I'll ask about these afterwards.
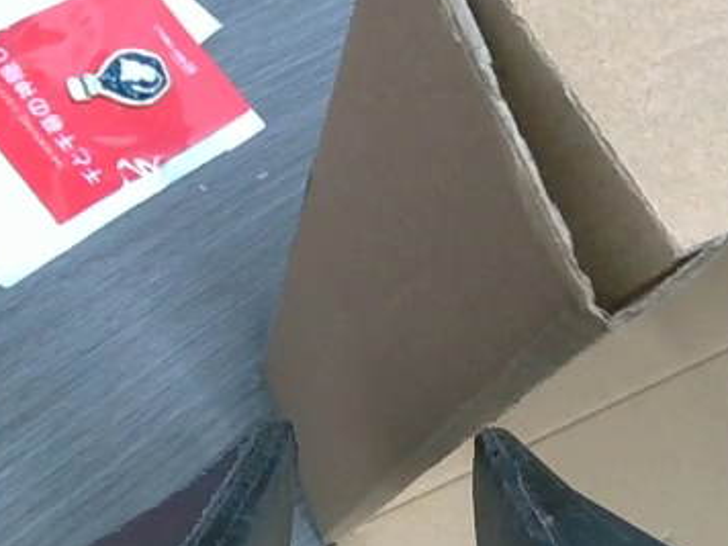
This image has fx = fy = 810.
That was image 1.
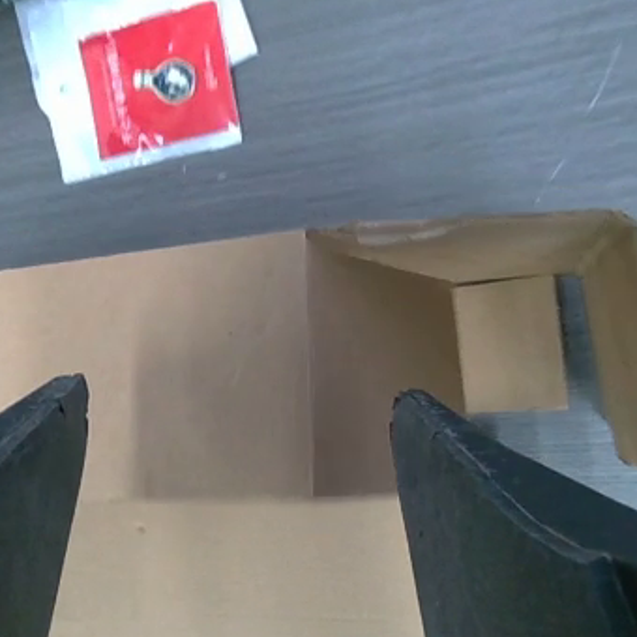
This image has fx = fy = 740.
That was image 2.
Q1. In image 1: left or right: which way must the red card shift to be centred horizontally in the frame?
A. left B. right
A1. B

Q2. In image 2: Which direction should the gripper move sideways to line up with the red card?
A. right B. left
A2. B

